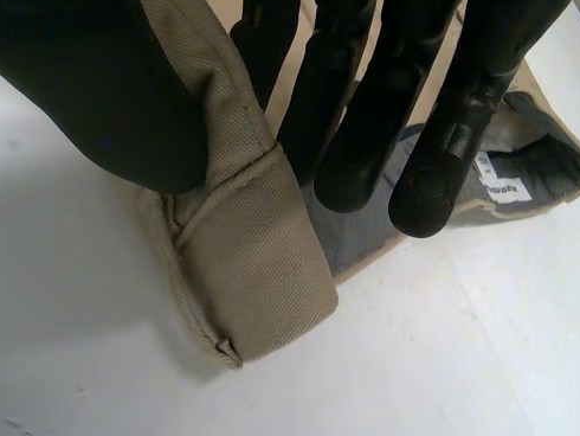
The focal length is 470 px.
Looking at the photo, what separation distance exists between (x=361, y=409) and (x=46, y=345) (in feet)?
0.366

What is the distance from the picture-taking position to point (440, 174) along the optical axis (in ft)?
0.370

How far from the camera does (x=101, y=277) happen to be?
0.445 feet

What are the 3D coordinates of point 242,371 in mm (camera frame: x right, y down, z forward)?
(-16, 50, 150)

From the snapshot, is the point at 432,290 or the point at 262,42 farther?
the point at 432,290

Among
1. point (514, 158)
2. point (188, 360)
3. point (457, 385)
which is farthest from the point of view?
point (514, 158)

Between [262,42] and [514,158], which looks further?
[514,158]

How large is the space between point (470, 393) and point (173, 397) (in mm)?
143

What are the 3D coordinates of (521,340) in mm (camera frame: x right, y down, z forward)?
(125, 67, 254)

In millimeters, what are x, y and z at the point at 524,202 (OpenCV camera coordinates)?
(147, -10, 294)

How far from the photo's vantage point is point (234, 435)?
0.141 meters

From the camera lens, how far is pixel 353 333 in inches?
7.27

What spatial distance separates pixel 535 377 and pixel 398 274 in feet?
0.346

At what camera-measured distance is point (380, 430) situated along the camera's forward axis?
175 millimetres

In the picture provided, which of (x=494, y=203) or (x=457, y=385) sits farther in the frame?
(x=494, y=203)

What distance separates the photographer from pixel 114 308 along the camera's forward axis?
0.442ft

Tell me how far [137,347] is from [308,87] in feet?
0.297

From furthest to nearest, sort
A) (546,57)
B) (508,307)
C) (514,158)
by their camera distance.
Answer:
(546,57) > (514,158) > (508,307)

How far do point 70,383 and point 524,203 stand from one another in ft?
0.896

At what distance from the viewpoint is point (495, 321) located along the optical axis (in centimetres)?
24.6

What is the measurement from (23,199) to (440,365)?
0.583ft

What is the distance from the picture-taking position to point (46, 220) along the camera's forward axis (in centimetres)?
13.3

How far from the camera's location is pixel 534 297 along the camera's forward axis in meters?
0.278
